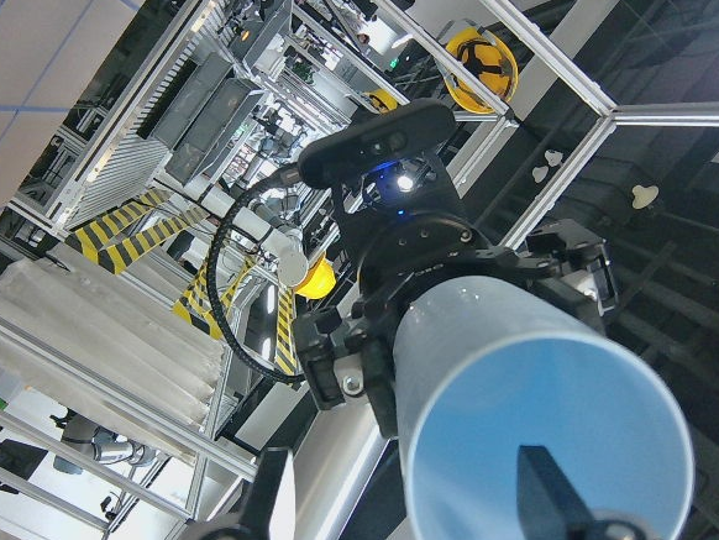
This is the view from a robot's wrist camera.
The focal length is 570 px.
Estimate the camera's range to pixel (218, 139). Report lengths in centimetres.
209.8 cm
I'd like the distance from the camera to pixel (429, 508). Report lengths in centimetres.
17.1 cm
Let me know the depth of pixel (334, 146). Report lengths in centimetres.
30.1 cm
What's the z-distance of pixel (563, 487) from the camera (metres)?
0.121 m
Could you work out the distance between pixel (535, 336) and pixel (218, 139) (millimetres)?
2089 mm
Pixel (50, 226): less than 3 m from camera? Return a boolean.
true
